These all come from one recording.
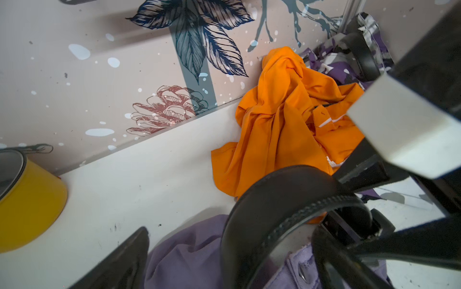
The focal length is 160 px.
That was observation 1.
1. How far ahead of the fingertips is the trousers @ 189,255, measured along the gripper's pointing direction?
90mm
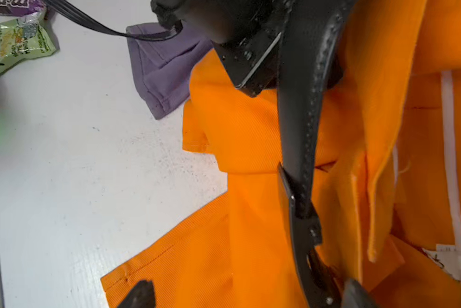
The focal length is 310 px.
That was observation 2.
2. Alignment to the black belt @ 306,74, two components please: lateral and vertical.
right 23mm / up 46mm
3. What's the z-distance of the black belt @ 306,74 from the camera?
128mm
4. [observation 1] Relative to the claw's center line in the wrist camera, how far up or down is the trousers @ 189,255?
down 177mm
